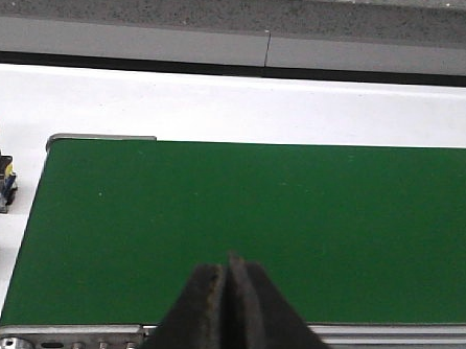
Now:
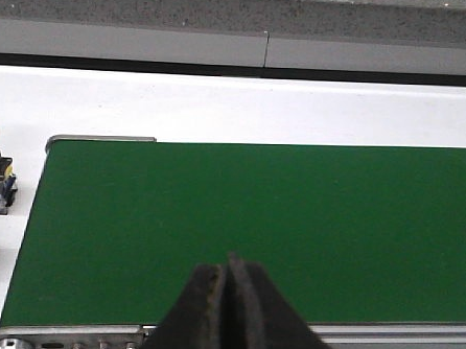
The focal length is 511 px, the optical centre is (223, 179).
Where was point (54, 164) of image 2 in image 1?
[55, 163]
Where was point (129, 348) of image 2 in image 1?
[129, 348]
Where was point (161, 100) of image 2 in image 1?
[162, 99]
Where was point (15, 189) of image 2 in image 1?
[15, 188]
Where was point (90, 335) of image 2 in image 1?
[90, 335]
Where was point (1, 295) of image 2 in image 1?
[1, 294]
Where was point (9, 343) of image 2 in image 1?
[9, 342]
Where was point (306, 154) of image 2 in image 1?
[307, 153]
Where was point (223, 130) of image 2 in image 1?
[223, 129]
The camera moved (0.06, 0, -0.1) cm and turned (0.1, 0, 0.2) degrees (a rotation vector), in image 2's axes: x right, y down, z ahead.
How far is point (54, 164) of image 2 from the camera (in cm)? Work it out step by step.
Same point in image 1: (55, 163)
Lens distortion: small
Without the rotation = (55, 163) rotated by (-0.1, 0, -0.2) degrees = (55, 164)
Parallax in x = 55 - 54 = 1 px, too small to triangulate
Depth ~ 35.8 cm
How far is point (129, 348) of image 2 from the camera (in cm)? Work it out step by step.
Same point in image 1: (129, 348)
Lens distortion: small
Without the rotation = (129, 348) rotated by (-0.1, 0, -0.2) degrees = (130, 349)
Parallax in x = 130 - 129 = 1 px, too small to triangulate
Depth ~ 27.9 cm
